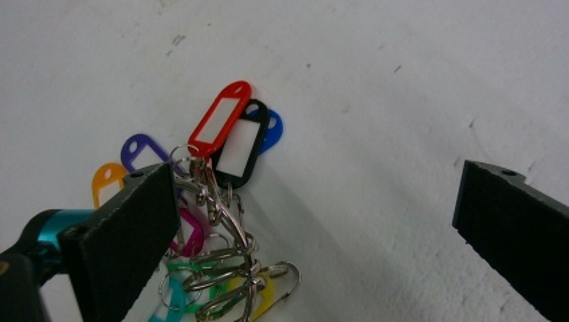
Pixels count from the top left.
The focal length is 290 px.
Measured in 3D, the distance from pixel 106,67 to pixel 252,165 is 122 millimetres.
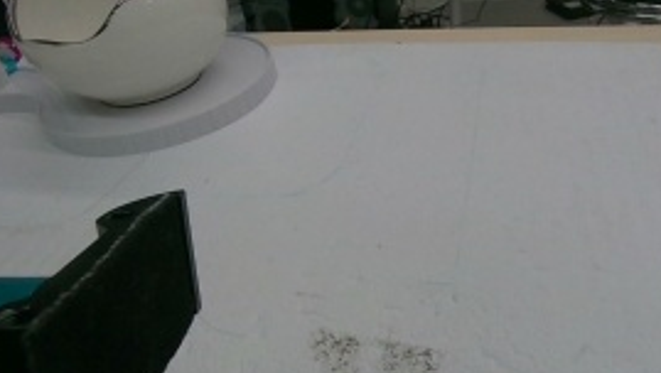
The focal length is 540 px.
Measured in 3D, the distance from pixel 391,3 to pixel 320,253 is 1773 millimetres.
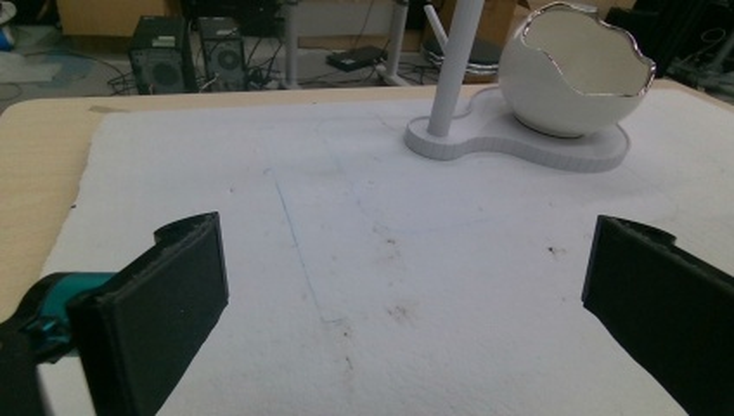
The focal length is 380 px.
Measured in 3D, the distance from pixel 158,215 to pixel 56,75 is 2152 millimetres.
